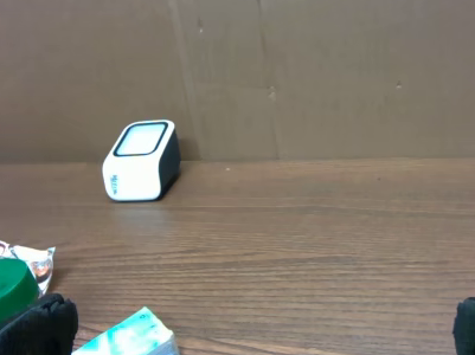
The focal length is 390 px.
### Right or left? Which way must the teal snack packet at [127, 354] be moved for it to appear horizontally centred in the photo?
right

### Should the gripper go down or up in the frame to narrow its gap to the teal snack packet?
down

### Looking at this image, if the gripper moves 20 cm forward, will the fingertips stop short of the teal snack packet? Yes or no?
no

